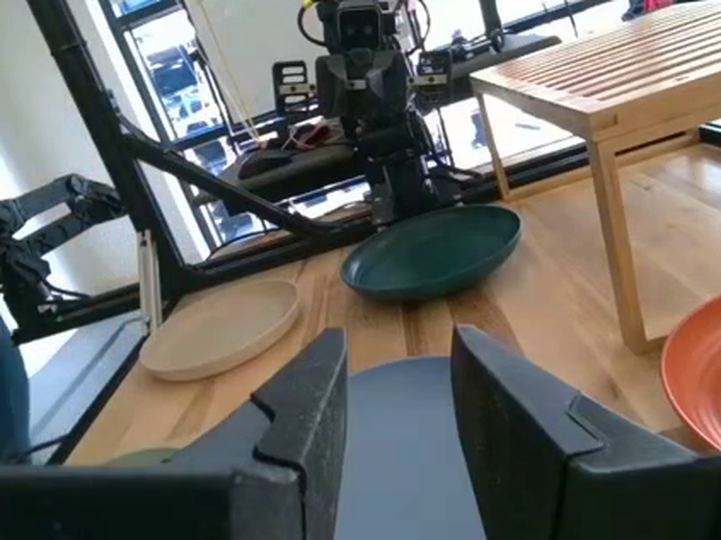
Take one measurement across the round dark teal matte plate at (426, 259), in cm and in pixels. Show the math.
Physical size ≈ 19.0 cm
Edges: (346, 282), (520, 228)
Size in the image = √((520 − 346)² + (282 − 228)²) = 182 px
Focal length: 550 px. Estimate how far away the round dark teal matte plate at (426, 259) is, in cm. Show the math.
Depth = focal length × physical size / size in the image = 550 × 19.0 / 182 = 57.4 cm
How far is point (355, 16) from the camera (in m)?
0.573
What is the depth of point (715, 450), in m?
0.265
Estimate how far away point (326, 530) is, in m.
0.073
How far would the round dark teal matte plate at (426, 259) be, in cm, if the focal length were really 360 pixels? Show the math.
Depth = focal length × physical size / size in the image = 360 × 19.0 / 182 = 37.6 cm
